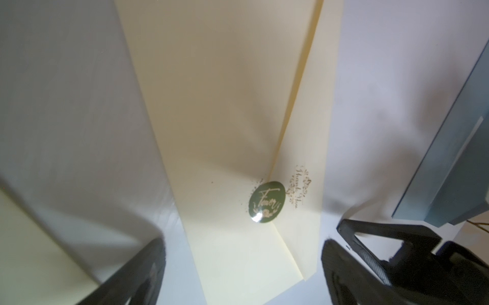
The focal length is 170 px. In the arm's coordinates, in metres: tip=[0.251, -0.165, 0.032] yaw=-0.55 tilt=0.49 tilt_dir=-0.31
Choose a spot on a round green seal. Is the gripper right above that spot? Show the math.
Round green seal: at (267, 199)
Going straight down, the gripper lands at: (229, 222)
Gap right in the image ~ 0.029 m
Gap up in the image ~ 0.008 m
Image right, in the arm's axes = (cos(yaw), sin(yaw)) = (cos(-0.55), sin(-0.55)) = (0.853, -0.523)
Image up, in the arm's axes = (-sin(yaw), cos(yaw)) = (0.523, 0.853)
Move = gap right * image right + gap up * image up = 0.029 * (0.853, -0.523) + 0.008 * (0.523, 0.853) = (0.029, -0.008) m
Goal = tip + move = (0.251, -0.165) + (0.029, -0.008) = (0.280, -0.173) m
Distance to move = sqrt(0.029**2 + (-0.008)**2) = 0.030 m
Lined up (within 0.02 m)? 0.030 >= 0.02, so no
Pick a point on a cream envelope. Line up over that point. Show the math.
Cream envelope: at (218, 54)
Going straight down, the gripper lands at: (229, 222)
Gap right in the image ~ -0.003 m
Gap up in the image ~ 0.092 m
Image right, in the arm's axes = (cos(yaw), sin(yaw)) = (cos(-0.55), sin(-0.55)) = (0.853, -0.523)
Image up, in the arm's axes = (-sin(yaw), cos(yaw)) = (0.523, 0.853)
Move = gap right * image right + gap up * image up = -0.003 * (0.853, -0.523) + 0.092 * (0.523, 0.853) = (0.046, 0.080) m
Goal = tip + move = (0.251, -0.165) + (0.046, 0.080) = (0.297, -0.085) m
Distance to move = sqrt(0.046**2 + 0.080**2) = 0.092 m
Lined up before the move (within 0.02 m)? 0.092 >= 0.02, so no
